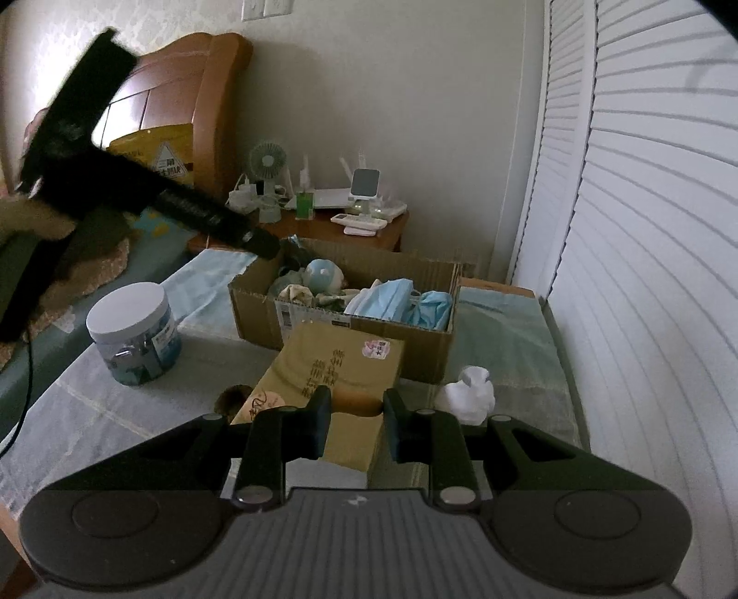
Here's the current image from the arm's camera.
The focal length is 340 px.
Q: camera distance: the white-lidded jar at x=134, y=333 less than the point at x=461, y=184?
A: Yes.
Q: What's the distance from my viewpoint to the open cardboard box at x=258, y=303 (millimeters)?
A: Approx. 324 millimeters.
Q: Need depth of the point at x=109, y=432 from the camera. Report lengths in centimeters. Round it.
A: Approx. 25 centimeters.
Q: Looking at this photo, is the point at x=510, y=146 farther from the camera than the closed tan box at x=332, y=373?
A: Yes.
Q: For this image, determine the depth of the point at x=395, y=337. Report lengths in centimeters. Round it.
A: Approx. 30 centimeters.
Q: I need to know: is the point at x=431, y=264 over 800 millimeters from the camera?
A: No.
